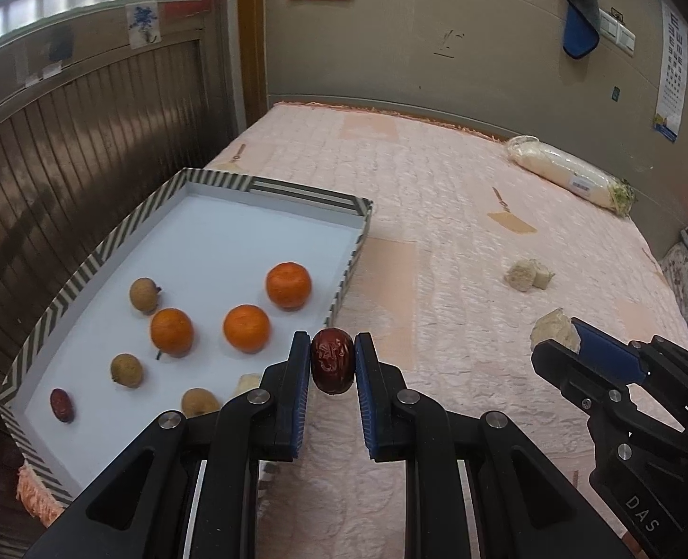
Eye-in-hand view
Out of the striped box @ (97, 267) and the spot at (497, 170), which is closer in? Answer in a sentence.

The striped box @ (97, 267) is closest.

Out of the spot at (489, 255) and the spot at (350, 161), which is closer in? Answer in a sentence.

The spot at (489, 255) is closest.

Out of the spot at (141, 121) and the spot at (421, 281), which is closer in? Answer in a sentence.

The spot at (421, 281) is closest.

